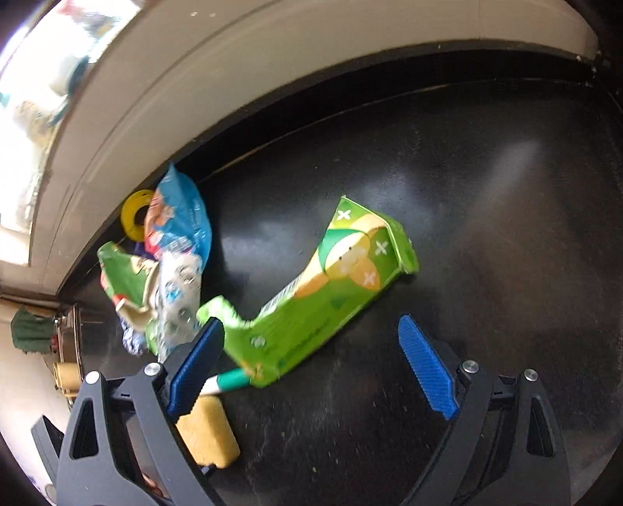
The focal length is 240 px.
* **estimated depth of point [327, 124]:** 7 inches
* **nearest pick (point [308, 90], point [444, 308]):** point [444, 308]
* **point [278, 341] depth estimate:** 5 inches
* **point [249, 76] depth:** 6 inches
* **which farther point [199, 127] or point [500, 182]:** point [199, 127]
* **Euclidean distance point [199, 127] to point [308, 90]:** 4 inches
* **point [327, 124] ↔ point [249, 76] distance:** 3 inches
